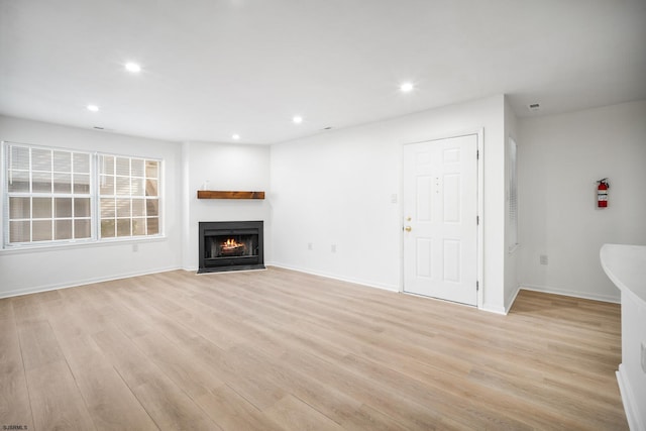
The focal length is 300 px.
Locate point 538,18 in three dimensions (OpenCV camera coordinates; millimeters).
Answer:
(1486, -1357, 2053)

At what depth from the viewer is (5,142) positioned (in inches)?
169

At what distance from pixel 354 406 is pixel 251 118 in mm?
3847

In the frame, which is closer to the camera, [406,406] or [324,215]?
[406,406]

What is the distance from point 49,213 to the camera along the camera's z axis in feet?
15.4

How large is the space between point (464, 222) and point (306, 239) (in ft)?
9.42

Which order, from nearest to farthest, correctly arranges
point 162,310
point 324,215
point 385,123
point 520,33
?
point 520,33 < point 162,310 < point 385,123 < point 324,215

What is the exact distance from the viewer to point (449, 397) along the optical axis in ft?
6.44

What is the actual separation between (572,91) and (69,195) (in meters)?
7.14

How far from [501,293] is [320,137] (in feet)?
11.9

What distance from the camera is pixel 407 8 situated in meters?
1.95

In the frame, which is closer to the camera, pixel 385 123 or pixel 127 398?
pixel 127 398

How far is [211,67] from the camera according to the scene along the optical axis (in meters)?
2.78

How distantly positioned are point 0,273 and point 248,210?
3720mm

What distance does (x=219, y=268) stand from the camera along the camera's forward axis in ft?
18.9

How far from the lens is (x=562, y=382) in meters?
2.12

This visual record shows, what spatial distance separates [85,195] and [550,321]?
6856 millimetres

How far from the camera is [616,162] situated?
3.80 m

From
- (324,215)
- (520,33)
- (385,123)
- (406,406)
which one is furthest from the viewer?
(324,215)

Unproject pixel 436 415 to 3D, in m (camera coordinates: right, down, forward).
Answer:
(0.68, 1.20, 1.79)

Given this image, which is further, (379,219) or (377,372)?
(379,219)

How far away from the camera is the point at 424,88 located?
10.7ft

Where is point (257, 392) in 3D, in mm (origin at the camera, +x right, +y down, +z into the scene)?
(-444, 1205, 2031)
